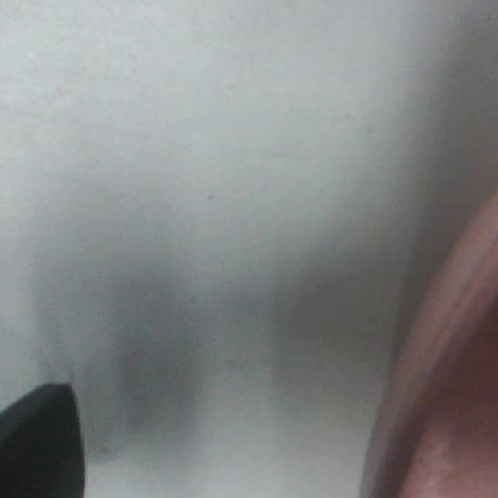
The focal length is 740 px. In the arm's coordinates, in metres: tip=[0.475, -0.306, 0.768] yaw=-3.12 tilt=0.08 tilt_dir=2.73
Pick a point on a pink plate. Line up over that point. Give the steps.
Pink plate: at (468, 275)
Where the gripper would land: (318, 424)
Gap right in the picture ≈ 0.023 m
Gap up in the picture ≈ 0.028 m
Picture right, in the arm's axes = (cos(yaw), sin(yaw)) = (cos(-3.12), sin(-3.12)) = (-1.000, -0.022)
Picture up, in the arm's axes = (-sin(yaw), cos(yaw)) = (0.022, -1.000)
Move = gap right × picture right + gap up × picture up = 0.023 × (-1.000, -0.022) + 0.028 × (0.022, -1.000) = (-0.022, -0.029) m
New position = tip + move = (0.475, -0.306) + (-0.022, -0.029) = (0.453, -0.335) m
Length of the move = √((-0.022)² + (-0.029)²) = 0.036 m
Lined up before moving (within 0.02 m)? 0.036 ≥ 0.02, so no
